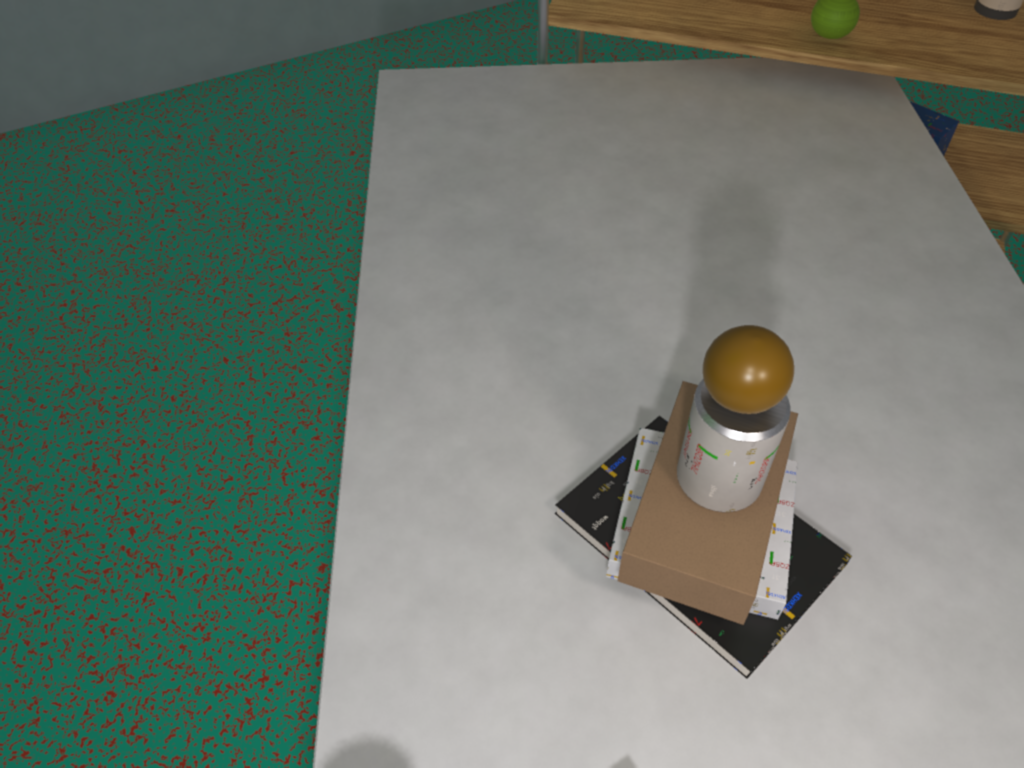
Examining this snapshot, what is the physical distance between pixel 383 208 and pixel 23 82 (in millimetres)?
1802

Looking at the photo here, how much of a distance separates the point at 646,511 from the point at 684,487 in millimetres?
39

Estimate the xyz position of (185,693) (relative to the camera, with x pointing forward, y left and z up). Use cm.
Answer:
(141.5, 53.6, -50.8)

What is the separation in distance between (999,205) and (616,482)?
39.44 inches

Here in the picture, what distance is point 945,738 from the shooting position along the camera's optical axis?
712mm

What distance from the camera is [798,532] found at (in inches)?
32.20

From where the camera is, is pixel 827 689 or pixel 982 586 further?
pixel 982 586

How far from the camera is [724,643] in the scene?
748 mm

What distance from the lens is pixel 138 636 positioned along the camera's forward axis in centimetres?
147.9

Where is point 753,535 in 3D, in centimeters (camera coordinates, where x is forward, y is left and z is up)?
(72.0, -20.2, -12.6)

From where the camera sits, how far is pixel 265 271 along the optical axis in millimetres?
2070

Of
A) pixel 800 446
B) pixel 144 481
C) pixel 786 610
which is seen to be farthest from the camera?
pixel 144 481

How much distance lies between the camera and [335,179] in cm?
230.0

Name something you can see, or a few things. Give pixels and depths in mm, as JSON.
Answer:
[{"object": "can", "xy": [728, 452], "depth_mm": 668}]

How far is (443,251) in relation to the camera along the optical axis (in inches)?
43.48

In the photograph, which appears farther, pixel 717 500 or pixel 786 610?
pixel 786 610

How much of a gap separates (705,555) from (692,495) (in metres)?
0.05

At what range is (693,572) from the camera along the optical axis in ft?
2.29
